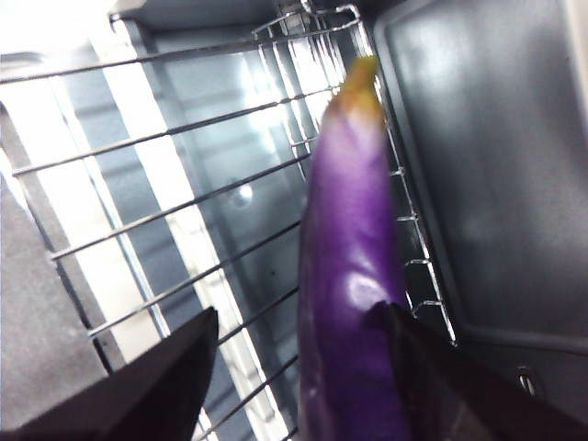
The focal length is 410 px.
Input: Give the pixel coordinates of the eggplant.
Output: (354, 313)
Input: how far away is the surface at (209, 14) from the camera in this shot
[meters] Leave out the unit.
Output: 0.196
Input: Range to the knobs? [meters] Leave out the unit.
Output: No knobs visible.
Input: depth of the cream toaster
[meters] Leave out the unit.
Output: Cream toaster not visible.
